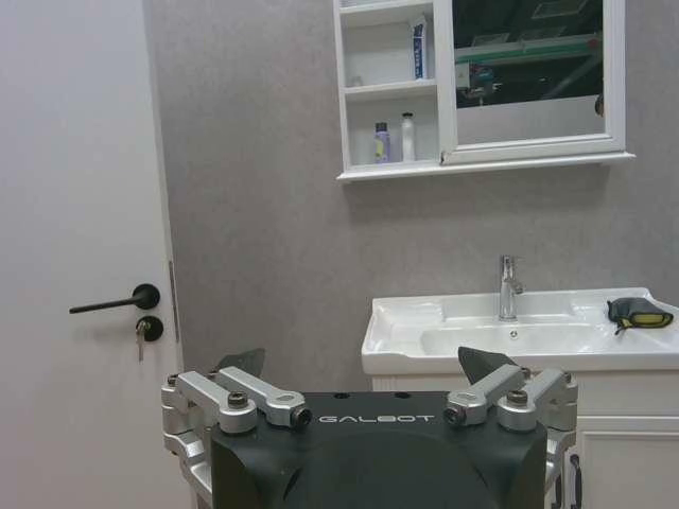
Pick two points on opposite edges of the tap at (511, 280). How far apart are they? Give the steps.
True span ≈ 19.1 cm
Edges: (510, 320), (512, 256)
Span in the image = √((512 - 510)² + (320 - 256)²) = 64 px
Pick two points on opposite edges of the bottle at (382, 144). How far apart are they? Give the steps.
True span ≈ 11.9 cm
Edges: (382, 122), (382, 162)
Span in the image = 162 - 122 = 40 px
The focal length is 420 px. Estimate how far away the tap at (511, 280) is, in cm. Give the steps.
Distance from the camera = focal length · true span / span in the image = 420 · 19.1 / 64 = 125.3 cm
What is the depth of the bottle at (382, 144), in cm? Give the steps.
Distance from the camera = focal length · true span / span in the image = 420 · 11.9 / 40 = 125.0 cm
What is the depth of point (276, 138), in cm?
133.4
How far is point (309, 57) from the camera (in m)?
1.296
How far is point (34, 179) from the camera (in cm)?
80.7
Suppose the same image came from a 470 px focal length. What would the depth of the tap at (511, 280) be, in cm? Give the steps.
Distance from the camera = focal length · true span / span in the image = 470 · 19.1 / 64 = 140.3 cm
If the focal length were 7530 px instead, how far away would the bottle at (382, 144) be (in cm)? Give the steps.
Distance from the camera = focal length · true span / span in the image = 7530 · 11.9 / 40 = 2240.2 cm
